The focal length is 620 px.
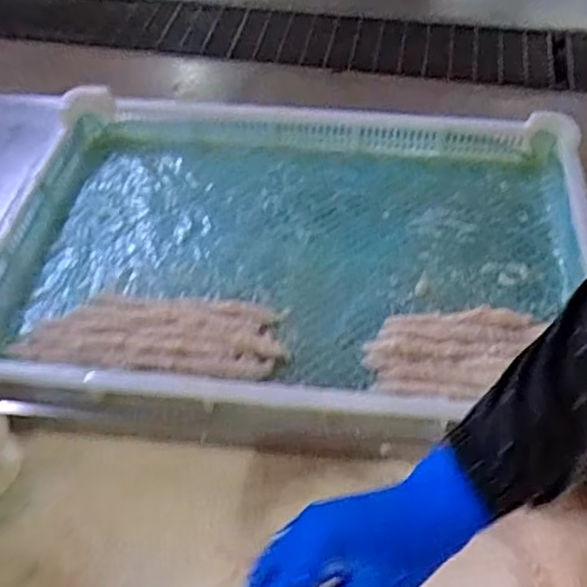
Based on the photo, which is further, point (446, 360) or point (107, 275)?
point (107, 275)

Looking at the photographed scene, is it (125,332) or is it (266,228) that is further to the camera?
(266,228)

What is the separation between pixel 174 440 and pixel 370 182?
36.8 cm

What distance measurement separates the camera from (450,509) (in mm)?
370

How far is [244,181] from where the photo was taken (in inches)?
28.42

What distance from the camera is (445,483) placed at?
37.8 centimetres

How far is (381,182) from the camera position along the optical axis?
0.720 metres

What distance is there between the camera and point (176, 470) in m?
0.533

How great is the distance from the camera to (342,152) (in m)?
0.752

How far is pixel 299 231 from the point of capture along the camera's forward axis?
675 mm

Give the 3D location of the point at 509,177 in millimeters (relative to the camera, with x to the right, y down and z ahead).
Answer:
(249, -133, 714)

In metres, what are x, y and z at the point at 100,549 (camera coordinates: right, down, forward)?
(-0.159, 0.212, 0.517)

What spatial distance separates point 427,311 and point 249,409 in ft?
0.648

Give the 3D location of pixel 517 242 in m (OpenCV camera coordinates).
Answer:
(0.236, -0.053, 0.648)

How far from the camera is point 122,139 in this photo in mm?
796

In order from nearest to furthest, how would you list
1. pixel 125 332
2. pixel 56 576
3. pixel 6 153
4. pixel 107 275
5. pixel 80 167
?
pixel 56 576 → pixel 125 332 → pixel 107 275 → pixel 80 167 → pixel 6 153

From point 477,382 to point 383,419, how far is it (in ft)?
0.316

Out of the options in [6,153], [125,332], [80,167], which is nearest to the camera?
[125,332]

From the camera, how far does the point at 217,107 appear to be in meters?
0.758

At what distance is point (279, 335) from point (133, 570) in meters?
0.234

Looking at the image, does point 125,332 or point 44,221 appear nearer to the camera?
point 125,332

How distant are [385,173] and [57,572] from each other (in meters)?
0.524

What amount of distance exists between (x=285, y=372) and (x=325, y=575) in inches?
8.71
